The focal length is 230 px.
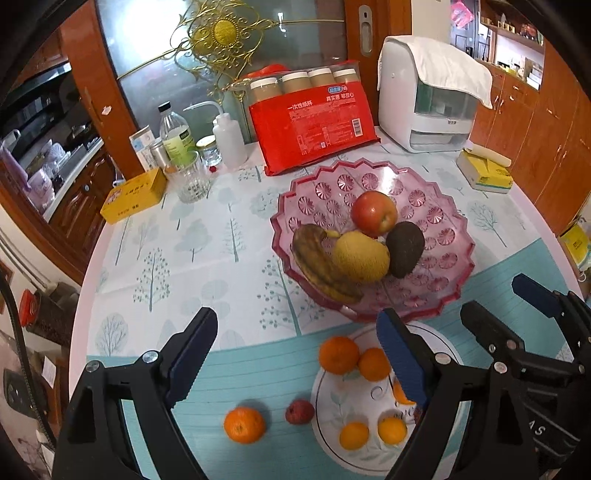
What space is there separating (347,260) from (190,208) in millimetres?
344

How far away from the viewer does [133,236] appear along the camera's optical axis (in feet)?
1.340

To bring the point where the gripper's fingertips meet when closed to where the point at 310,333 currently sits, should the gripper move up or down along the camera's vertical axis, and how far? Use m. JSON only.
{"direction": "down", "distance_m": 0.068}

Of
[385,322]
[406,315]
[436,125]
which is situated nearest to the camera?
[385,322]

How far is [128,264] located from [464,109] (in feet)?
2.801

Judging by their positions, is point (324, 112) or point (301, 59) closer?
point (324, 112)

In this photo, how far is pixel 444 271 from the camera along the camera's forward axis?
0.244 metres

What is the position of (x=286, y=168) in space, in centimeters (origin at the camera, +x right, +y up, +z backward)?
(-1.5, 16.2, -43.2)

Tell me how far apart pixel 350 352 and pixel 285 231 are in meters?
0.164

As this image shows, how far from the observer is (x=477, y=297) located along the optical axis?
25.5 cm

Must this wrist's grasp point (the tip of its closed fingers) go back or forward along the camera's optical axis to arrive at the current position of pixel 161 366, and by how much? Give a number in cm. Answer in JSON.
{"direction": "back", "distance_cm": 6.5}

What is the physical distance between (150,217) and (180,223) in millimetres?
103

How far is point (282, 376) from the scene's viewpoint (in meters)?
0.239

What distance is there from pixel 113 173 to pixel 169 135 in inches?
55.78

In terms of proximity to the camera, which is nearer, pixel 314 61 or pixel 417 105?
pixel 417 105

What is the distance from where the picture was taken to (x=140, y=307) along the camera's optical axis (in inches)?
12.10

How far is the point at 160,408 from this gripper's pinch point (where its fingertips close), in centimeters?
9.4

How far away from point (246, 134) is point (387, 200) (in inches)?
17.99

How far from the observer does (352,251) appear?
0.253 meters

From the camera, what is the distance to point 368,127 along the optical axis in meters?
0.451

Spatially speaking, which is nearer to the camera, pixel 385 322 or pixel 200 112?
pixel 385 322

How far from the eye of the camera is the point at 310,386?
0.752 feet

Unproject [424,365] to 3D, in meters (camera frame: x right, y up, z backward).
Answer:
(0.048, -0.042, -0.065)

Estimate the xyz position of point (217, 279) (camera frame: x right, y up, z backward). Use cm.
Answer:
(-11.5, -4.3, -32.6)

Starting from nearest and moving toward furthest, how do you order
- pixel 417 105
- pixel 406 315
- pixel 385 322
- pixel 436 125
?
pixel 385 322 < pixel 406 315 < pixel 417 105 < pixel 436 125

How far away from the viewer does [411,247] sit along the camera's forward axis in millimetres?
262

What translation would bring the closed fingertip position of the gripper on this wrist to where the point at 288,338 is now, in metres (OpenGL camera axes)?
(-0.007, -0.074, -0.136)
